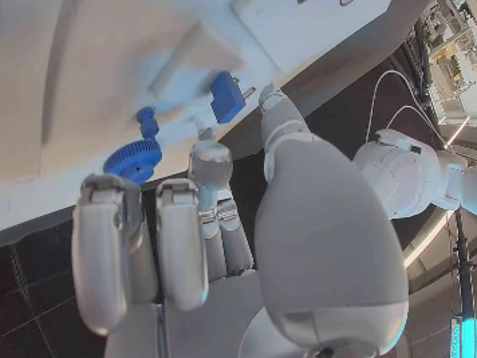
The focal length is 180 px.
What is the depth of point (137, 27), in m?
0.062
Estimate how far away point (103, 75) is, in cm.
6.8
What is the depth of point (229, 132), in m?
0.291
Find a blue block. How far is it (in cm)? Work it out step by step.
Pixel: (227, 103)
Edge pixels: (215, 79), (234, 117)
Apparent span = sqrt((234 - 215)^2 + (117 - 79)^2) = 42 px
True span: about 2.8 cm
Depth = focal length * true span / apparent span = 180 * 2.8 / 42 = 12.0 cm
